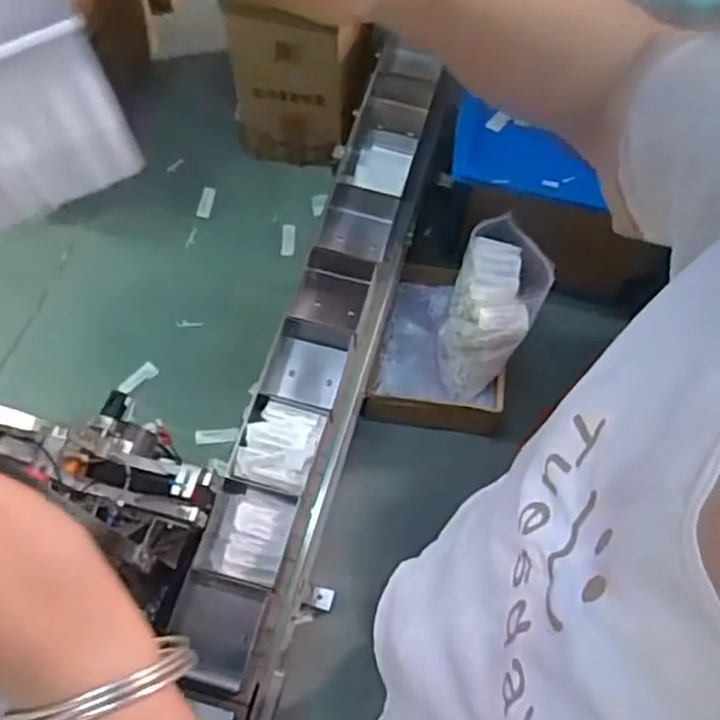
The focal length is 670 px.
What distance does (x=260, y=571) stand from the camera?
41.30 inches

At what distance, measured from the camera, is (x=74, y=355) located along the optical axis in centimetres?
147.0

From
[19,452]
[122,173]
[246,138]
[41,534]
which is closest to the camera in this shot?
[41,534]

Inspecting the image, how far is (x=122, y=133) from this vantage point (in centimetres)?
22.6

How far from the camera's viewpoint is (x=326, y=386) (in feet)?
4.03

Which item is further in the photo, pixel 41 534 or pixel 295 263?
pixel 295 263

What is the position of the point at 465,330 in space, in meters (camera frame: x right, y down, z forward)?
(0.202, -0.057, 1.290)

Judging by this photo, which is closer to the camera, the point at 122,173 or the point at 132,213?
the point at 122,173

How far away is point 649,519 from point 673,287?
11.7cm

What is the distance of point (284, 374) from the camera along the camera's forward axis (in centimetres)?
122.9

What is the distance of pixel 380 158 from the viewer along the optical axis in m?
1.38

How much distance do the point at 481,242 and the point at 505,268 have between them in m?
0.07

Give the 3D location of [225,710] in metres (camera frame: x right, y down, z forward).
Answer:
(-0.198, 0.518, 0.983)

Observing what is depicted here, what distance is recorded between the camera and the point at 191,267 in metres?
1.57

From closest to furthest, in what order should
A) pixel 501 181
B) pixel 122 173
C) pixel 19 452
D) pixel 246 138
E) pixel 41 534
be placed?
pixel 41 534 → pixel 122 173 → pixel 19 452 → pixel 501 181 → pixel 246 138

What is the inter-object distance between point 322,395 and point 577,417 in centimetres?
91.4

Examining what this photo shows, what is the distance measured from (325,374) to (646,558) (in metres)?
1.02

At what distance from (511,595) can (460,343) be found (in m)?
1.02

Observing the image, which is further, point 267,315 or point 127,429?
point 267,315

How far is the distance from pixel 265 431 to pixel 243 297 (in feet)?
1.85

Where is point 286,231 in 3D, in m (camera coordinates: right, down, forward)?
(-0.180, -0.316, 1.674)

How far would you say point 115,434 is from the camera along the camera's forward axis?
3.734 ft

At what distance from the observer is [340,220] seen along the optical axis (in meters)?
1.36
